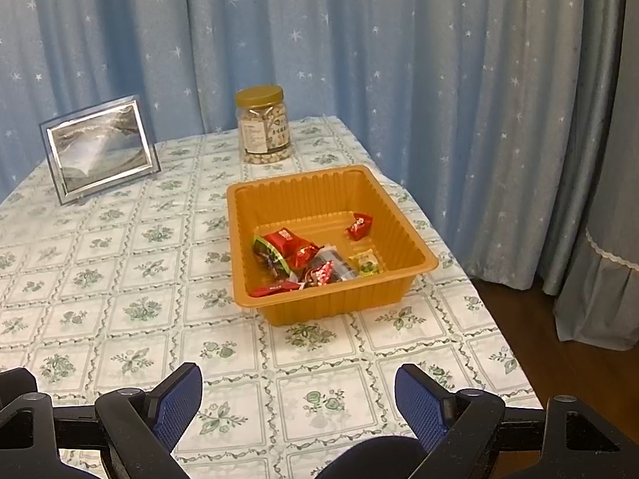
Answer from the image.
Q1. With the gripper camera view in mind, would the orange tray at pixel [317, 204] be wider than 100 millimeters?
a. Yes b. No
A1. a

Q2. In image coordinates, must the gold lid move up or down to reach the small red candy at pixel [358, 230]?
a. down b. up
A2. a

Q3. Which way, up or down in the image, would the orange tray at pixel [317, 204] have to slide to end up at the gold lid?
a. down b. up
A3. b

